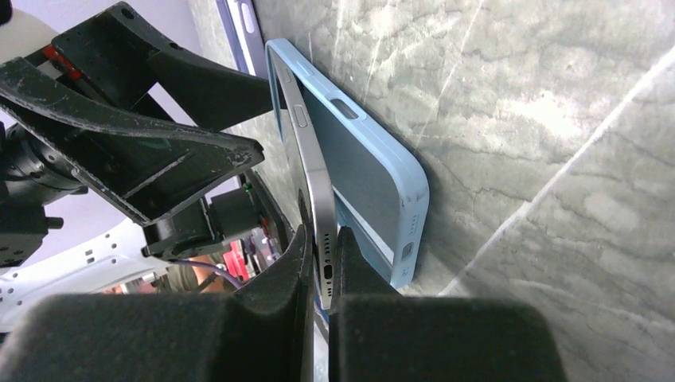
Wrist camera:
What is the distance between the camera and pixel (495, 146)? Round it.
0.09 m
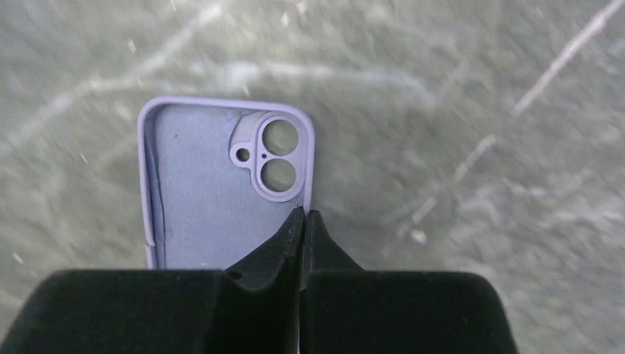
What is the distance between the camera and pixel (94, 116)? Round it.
0.14 m
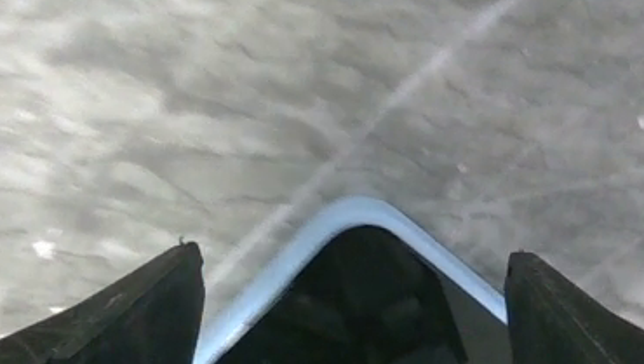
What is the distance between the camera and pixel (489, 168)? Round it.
0.19 m
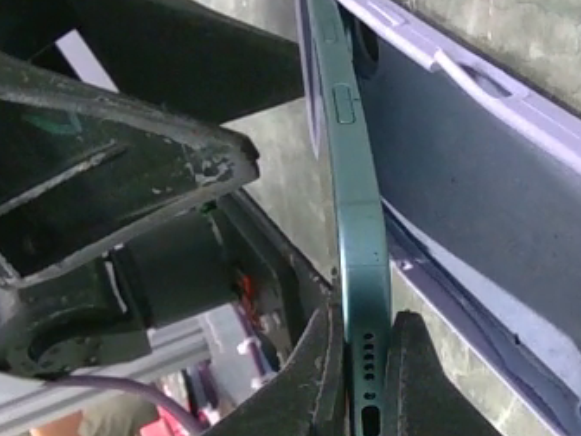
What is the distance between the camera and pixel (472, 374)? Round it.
0.23 m
